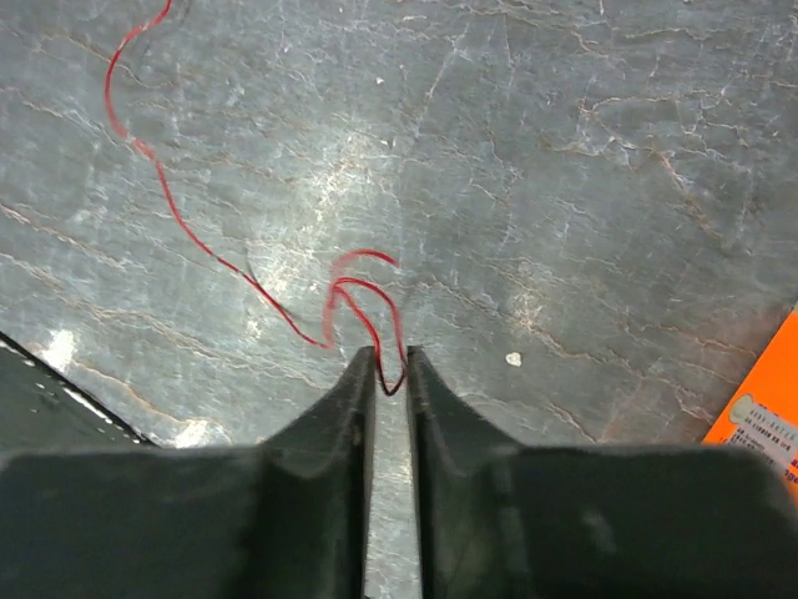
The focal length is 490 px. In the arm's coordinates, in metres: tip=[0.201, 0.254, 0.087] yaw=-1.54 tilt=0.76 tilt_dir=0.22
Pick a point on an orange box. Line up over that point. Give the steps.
Orange box: pixel (757, 421)
Where the gripper would land: (420, 317)
Error right in the picture ≈ 0.131 m
Error up in the picture ≈ -0.033 m
Picture right, in the arm's axes = (cos(yaw), sin(yaw)) = (cos(-1.54), sin(-1.54)) = (0.031, -1.000)
Picture up, in the arm's axes = (-sin(yaw), cos(yaw)) = (1.000, 0.031)
Move = error right × picture right + error up × picture up = 0.131 × (0.031, -1.000) + (-0.033) × (1.000, 0.031) = (-0.029, -0.132) m
Target = tip + move = (0.201, 0.254) + (-0.029, -0.132) = (0.172, 0.122) m
Distance to move = √((-0.029)² + (-0.132)²) = 0.135 m
Already lined up (within 0.02 m)? 0.135 ≥ 0.02, so no
